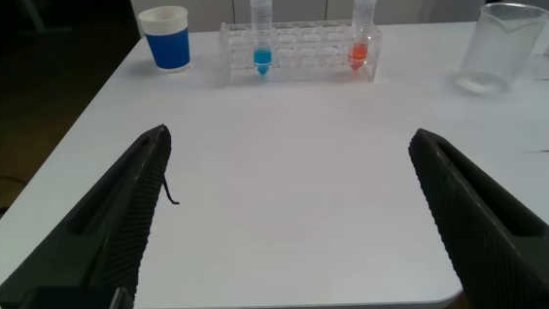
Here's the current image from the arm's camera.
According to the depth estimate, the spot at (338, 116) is 42 cm from the camera.
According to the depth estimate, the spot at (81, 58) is 229 cm from the camera.
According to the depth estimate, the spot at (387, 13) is 118 cm from the camera.
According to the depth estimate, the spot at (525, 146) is 38 cm from the camera.
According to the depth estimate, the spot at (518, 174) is 34 cm from the camera.
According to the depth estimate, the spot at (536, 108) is 44 cm from the camera.
